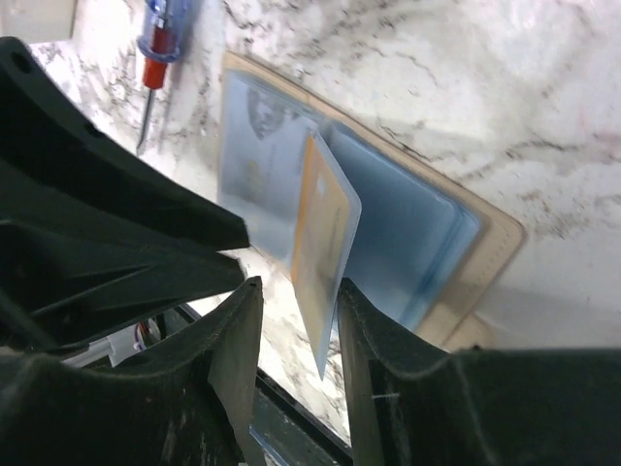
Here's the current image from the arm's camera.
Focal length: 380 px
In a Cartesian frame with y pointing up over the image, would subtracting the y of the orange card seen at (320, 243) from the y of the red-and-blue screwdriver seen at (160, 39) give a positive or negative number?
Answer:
positive
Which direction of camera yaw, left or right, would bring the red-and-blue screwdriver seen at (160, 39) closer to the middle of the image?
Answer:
left
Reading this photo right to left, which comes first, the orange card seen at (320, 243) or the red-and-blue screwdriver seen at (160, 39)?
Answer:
the orange card
